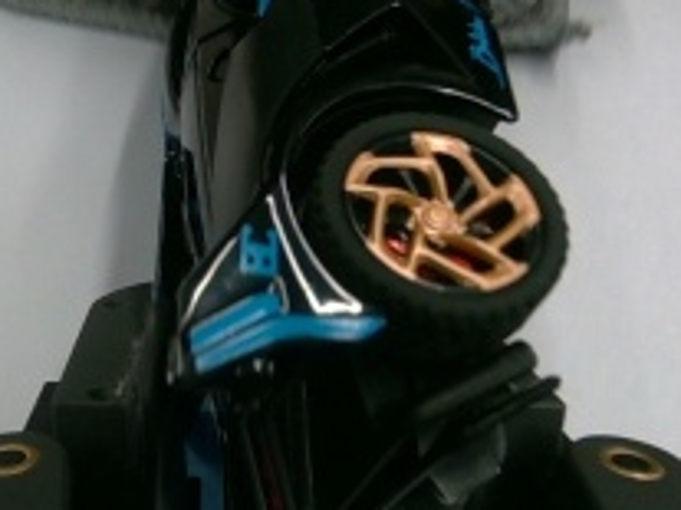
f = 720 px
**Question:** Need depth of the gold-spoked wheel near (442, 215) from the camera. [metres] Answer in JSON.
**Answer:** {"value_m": 0.06}

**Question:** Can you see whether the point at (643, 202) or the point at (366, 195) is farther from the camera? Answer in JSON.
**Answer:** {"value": "point at (643, 202)"}

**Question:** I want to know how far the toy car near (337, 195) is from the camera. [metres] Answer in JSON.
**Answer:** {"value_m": 0.06}

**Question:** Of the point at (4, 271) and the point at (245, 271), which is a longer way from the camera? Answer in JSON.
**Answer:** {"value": "point at (4, 271)"}

